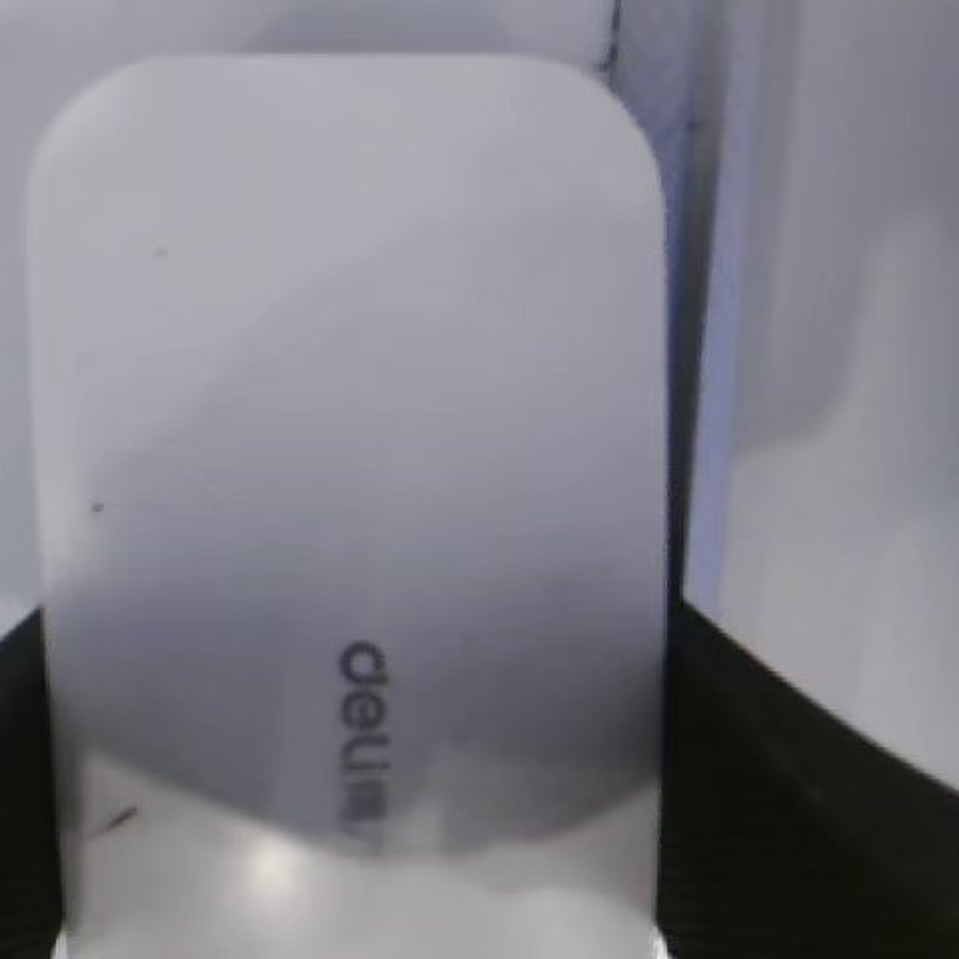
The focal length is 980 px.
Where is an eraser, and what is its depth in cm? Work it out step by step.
Pixel: (350, 442)
Edges: (38, 506), (666, 506)
Span in pixels = 666 - 38 = 628 px
Physical span ≈ 6.2 cm
Depth = focal length · physical span / span in pixels = 980 · 6.2 / 628 = 9.7 cm
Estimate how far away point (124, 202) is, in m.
0.094
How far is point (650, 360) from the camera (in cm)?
9.7
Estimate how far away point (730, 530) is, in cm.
14.1
